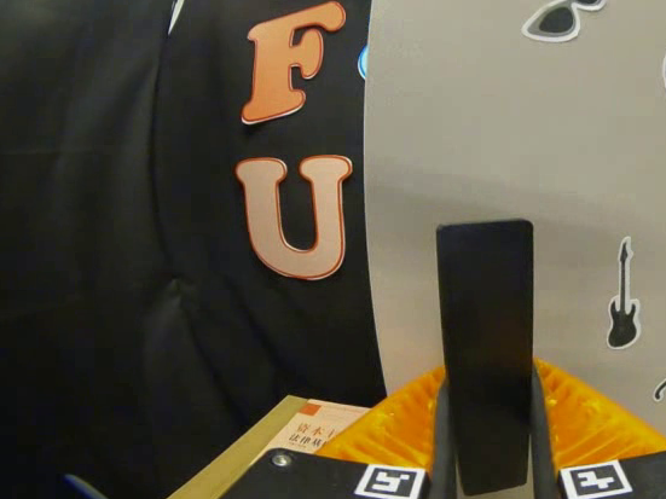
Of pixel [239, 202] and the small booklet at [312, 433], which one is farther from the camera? Pixel [239, 202].
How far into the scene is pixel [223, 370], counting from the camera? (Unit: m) About 1.081 meters.
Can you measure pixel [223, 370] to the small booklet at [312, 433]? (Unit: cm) About 53.6 centimeters.
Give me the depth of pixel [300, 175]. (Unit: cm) About 83.2 centimeters.
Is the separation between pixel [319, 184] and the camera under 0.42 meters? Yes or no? No.
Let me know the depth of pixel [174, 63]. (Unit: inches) About 37.5 inches.
